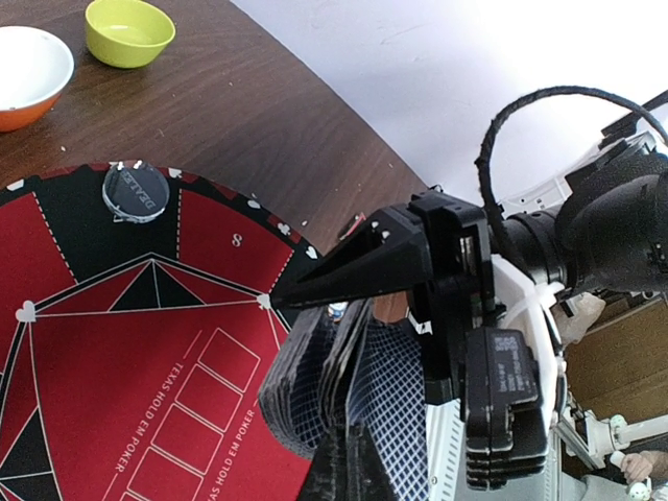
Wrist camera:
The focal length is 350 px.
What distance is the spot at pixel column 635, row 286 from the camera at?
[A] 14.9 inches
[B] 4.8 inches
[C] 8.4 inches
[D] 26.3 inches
[B]
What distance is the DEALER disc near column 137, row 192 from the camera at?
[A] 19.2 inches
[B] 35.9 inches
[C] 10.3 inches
[C]
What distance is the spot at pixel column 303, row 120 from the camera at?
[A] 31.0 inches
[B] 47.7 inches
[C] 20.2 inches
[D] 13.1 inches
[C]
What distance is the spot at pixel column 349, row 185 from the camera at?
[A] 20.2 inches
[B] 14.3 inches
[A]
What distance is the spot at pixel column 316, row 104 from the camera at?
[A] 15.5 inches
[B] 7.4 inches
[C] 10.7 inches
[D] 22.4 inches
[D]
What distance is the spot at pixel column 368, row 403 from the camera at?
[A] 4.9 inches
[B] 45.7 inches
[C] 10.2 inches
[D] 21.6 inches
[A]
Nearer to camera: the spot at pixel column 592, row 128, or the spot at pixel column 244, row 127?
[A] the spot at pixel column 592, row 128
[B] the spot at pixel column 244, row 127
[B]
